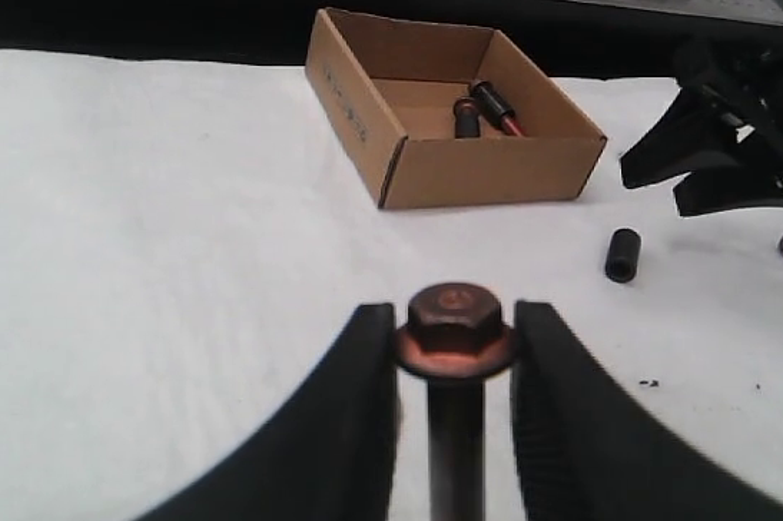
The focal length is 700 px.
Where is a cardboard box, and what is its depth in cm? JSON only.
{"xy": [388, 78], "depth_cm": 53.2}
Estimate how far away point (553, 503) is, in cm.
8.4
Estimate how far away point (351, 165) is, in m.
0.428
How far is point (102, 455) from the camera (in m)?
0.243
